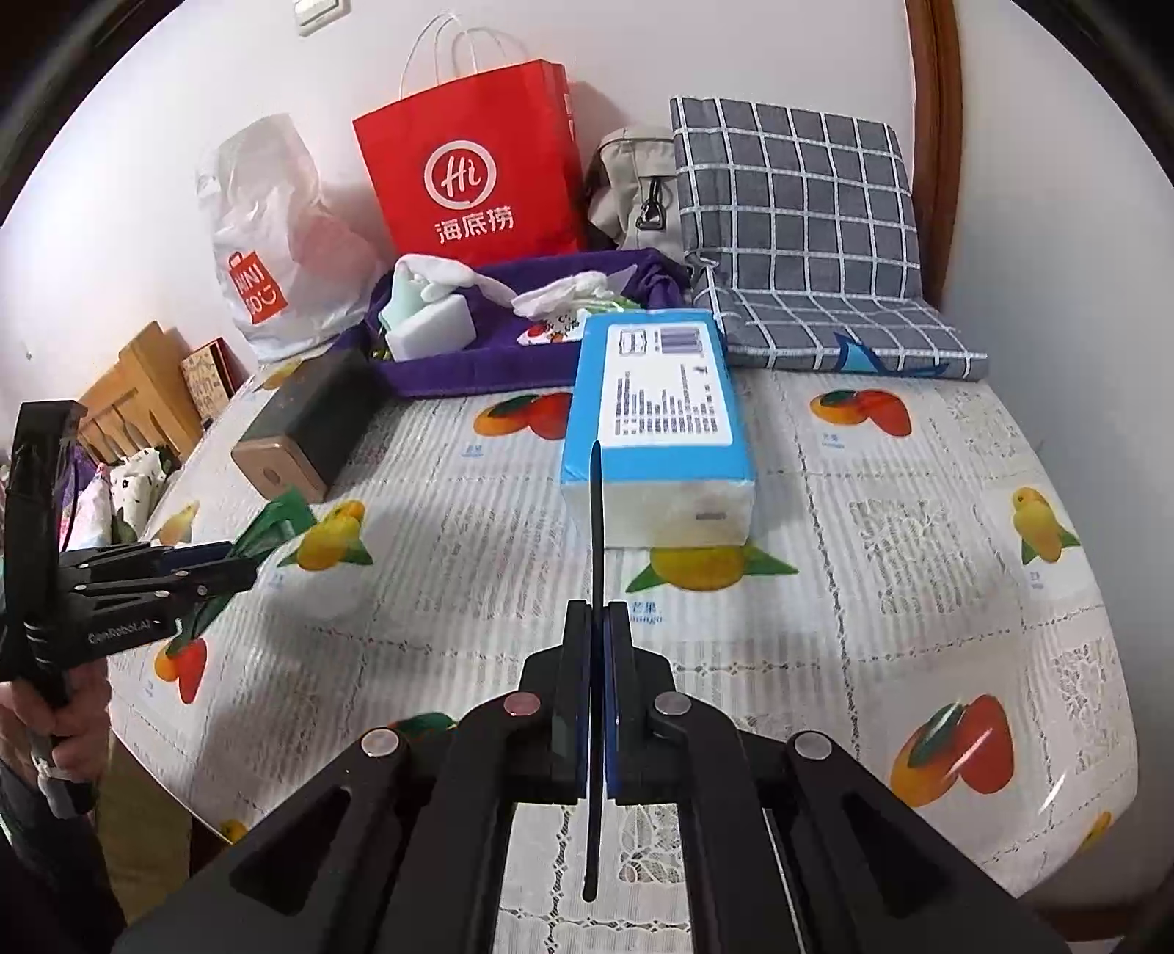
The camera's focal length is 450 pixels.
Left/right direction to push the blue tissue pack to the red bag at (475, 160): left.
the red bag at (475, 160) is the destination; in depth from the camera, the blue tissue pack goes farther
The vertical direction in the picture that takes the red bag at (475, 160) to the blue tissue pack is down.
